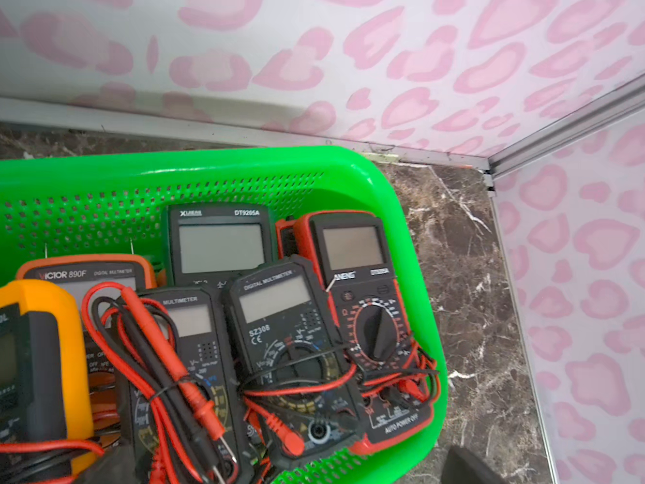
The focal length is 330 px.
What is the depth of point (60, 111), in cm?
28.5
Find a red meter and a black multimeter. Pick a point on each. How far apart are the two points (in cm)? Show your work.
Red meter: at (336, 237), depth ≈ 27.5 cm
Black multimeter: at (219, 235), depth ≈ 24.5 cm
Gap across the image ≈ 9.2 cm
Depth gap = 27.5 - 24.5 = 3.0 cm
Straight-line distance = sqrt(gap across the image^2 + depth gap^2) = sqrt(9.2^2 + 3.0^2) = 9.7 cm
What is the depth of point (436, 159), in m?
0.504
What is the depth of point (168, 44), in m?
0.249
